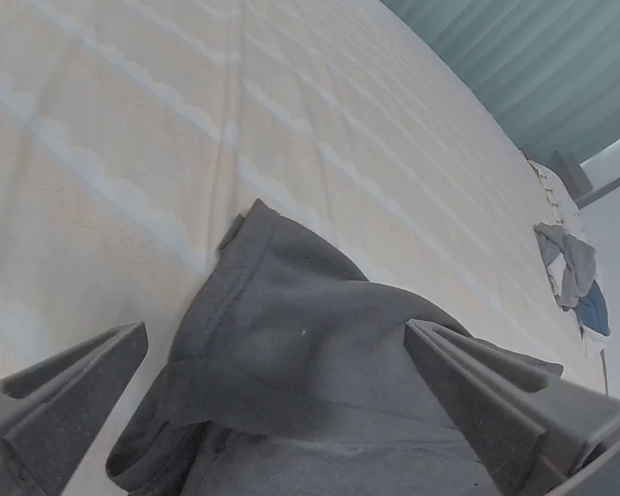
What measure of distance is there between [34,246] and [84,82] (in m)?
0.11

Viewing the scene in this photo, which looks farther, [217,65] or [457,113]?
[457,113]

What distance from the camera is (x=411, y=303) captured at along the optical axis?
0.657 feet

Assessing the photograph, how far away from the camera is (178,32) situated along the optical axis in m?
0.18

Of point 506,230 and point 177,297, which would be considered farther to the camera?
point 506,230

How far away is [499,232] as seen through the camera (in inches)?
17.78

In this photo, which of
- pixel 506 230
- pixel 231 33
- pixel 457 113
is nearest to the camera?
pixel 231 33

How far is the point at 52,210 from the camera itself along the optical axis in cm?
9.7

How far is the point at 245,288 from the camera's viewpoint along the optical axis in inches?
5.74

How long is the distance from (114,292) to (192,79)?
160 millimetres

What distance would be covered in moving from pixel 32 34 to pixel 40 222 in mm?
148

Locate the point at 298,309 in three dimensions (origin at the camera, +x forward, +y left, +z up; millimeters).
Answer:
(154, 6, -34)

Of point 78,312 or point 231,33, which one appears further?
point 231,33

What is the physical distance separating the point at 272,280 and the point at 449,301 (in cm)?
20.2

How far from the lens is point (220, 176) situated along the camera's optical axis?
6.35 inches

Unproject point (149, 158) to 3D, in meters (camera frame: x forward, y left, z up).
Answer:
(0.136, 0.090, 0.048)

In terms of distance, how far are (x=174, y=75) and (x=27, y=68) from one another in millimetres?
103

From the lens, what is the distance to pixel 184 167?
14.8cm

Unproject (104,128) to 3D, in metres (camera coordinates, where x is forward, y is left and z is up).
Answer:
(0.123, 0.116, 0.063)

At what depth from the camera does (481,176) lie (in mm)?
516

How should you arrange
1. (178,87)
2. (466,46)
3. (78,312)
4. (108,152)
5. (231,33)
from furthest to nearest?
(466,46), (231,33), (178,87), (108,152), (78,312)

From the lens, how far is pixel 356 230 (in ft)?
0.73

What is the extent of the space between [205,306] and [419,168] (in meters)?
0.31
